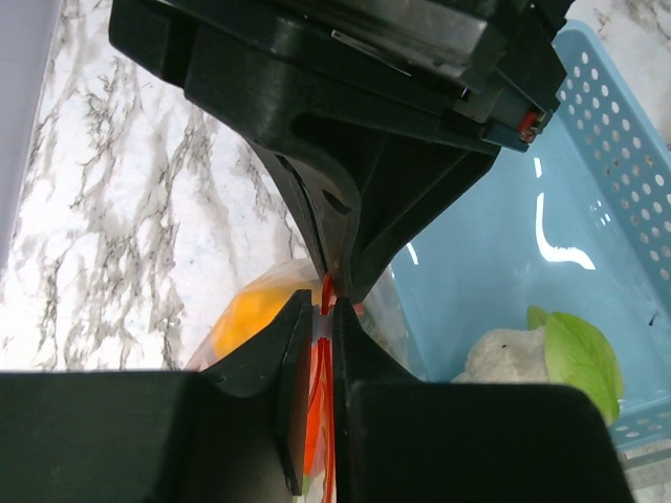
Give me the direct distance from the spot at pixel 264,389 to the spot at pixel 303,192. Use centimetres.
From the spot at pixel 264,389 to the spot at pixel 303,192 it is 6 centimetres.
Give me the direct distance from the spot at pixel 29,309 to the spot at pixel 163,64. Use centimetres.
From the spot at pixel 29,309 to the spot at pixel 163,64 it is 52 centimetres.
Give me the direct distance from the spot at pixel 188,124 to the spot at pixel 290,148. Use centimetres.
From the spot at pixel 188,124 to the spot at pixel 290,148 it is 45 centimetres.
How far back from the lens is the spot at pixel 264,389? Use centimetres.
The distance from the camera to the spot at pixel 264,389 is 7 centimetres.
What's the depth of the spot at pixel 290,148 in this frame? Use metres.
Along the camera's viewing axis, the spot at pixel 290,148 is 0.06 metres out.
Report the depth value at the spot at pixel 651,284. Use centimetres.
The spot at pixel 651,284 is at a depth of 31 centimetres.
